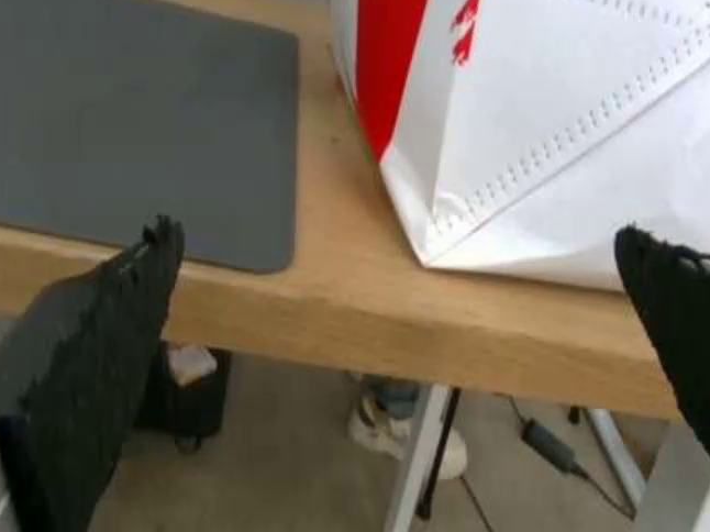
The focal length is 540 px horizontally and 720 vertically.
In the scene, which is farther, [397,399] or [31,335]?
[397,399]

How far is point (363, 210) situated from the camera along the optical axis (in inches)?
9.82

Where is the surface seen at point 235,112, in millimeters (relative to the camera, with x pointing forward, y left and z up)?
(312, 69, 66)

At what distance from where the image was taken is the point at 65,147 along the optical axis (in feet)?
0.763

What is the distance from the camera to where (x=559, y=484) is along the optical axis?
1.420m

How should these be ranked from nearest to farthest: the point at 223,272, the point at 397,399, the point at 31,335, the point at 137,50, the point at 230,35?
the point at 31,335 < the point at 223,272 < the point at 137,50 < the point at 230,35 < the point at 397,399

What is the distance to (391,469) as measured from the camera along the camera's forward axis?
4.373ft

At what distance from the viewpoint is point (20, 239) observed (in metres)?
0.179

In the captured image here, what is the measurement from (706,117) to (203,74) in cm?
28.2

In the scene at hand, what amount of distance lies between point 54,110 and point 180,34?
0.174 m

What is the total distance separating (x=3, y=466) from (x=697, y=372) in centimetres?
11.5

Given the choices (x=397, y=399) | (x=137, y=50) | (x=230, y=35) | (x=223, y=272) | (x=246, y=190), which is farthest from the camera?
(x=397, y=399)

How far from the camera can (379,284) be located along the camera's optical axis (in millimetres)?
204

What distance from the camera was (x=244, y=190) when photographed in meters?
0.236

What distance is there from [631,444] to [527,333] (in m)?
1.531

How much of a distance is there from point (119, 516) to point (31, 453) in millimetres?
1123

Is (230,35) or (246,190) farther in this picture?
(230,35)

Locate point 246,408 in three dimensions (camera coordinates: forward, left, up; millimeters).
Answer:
(1345, 267, -261)

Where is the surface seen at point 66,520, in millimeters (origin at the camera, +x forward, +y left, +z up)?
(81, 42, -28)

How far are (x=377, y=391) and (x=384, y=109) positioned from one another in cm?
113.5

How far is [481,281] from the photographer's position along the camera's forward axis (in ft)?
0.728

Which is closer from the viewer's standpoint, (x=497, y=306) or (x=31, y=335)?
(x=31, y=335)

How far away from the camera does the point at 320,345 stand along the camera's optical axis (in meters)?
0.187
